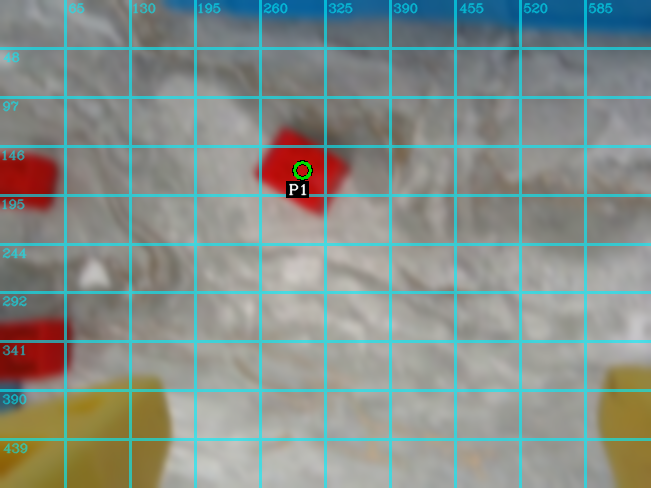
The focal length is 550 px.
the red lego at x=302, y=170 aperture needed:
4.4 cm
